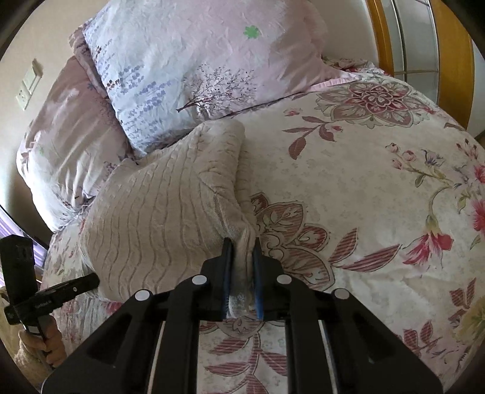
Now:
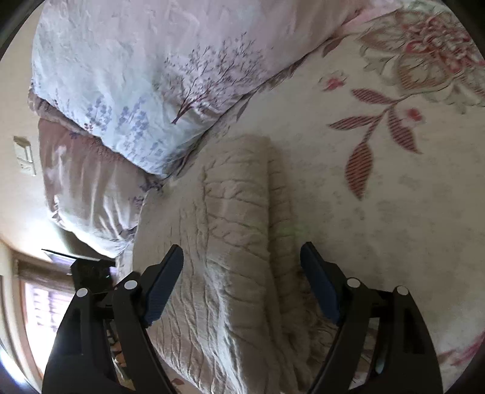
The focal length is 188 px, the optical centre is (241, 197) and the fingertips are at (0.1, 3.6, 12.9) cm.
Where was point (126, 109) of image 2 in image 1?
[153, 84]
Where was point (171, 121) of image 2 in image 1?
[177, 108]
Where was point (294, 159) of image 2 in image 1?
[257, 145]
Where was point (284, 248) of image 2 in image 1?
[242, 183]
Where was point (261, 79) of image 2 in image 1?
[248, 104]
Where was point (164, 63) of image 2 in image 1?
[198, 66]
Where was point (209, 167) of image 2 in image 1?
[204, 131]
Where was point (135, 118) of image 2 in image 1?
[155, 94]
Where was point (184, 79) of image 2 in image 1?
[203, 83]
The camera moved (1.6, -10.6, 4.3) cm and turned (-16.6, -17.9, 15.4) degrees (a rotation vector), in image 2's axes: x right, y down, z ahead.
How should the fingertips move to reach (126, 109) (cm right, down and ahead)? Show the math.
In image 1: (153, 84)
Lens distortion: too large to triangulate
Depth by eye ≈ 17.6 cm
Right of the camera ≈ -13.9 cm
Down from the camera ≈ -10.6 cm
From the fingertips = (right, down, depth) - fingertips = (-13.9, -10.6, 17.6) - (0.1, 3.6, 12.9) = (-14.0, -14.2, 4.7) cm
Would the fingertips close on that exact spot? no
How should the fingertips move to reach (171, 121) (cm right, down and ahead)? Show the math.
In image 1: (177, 108)
Lens distortion: significant, but it mostly cancels in the depth
Without the rotation = (177, 108) rotated by (16.6, 17.9, -15.4) degrees = (201, 56)
Disparity in y = 56 - 121 = -65 px
Pixels from centre = 56 - 197 = -141 px
Depth = (focal length · move down - pixels from centre · move ahead) / disparity = (188 · (-10.6) - (-141) · 4.3) / (-65) = (-1992.8 - (-606.3)) / (-65) = -1386.5 / (-65) = 21.3 cm
Right of the camera ≈ -8.9 cm
Down from the camera ≈ -9.7 cm
From the fingertips = (right, down, depth) - fingertips = (-8.9, -9.7, 21.3) - (0.1, 3.6, 12.9) = (-9.0, -13.3, 8.4) cm
Would the fingertips close on that exact spot? no
